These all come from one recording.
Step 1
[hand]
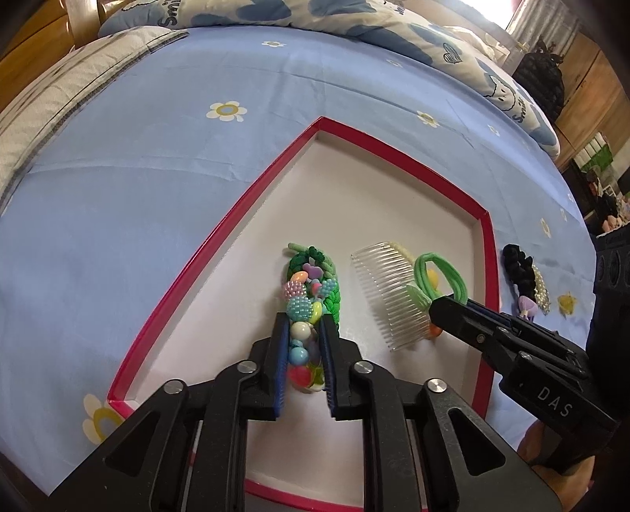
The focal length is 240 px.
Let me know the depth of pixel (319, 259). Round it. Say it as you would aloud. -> fifteen centimetres
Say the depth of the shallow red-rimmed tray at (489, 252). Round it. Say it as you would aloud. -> nineteen centimetres
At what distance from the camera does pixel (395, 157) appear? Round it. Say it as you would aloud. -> twenty-two centimetres
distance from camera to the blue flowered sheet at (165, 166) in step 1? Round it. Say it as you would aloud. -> eighteen centimetres
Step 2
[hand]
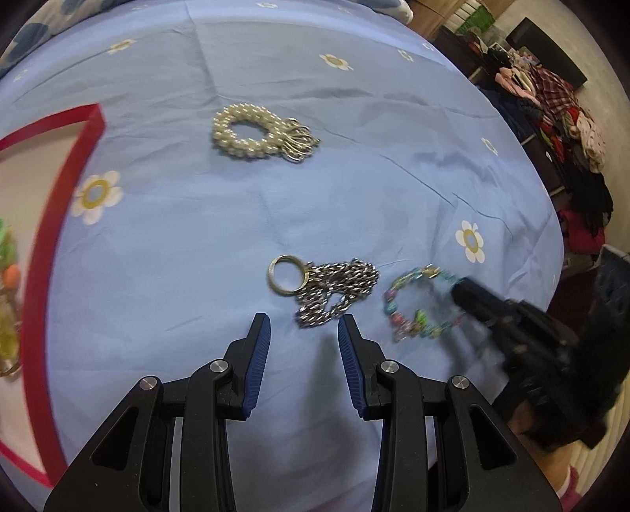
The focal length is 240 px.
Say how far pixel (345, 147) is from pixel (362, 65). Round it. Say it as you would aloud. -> twenty-three centimetres
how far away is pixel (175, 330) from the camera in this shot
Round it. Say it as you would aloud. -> eleven centimetres
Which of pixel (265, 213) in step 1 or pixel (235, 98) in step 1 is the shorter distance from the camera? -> pixel (265, 213) in step 1
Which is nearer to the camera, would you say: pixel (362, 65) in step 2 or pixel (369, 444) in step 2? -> pixel (369, 444) in step 2
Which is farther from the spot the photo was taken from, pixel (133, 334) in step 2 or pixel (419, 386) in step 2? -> pixel (133, 334) in step 2
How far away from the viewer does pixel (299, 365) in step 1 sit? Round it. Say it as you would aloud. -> eleven centimetres
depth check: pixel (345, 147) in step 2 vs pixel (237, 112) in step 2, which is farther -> pixel (345, 147) in step 2
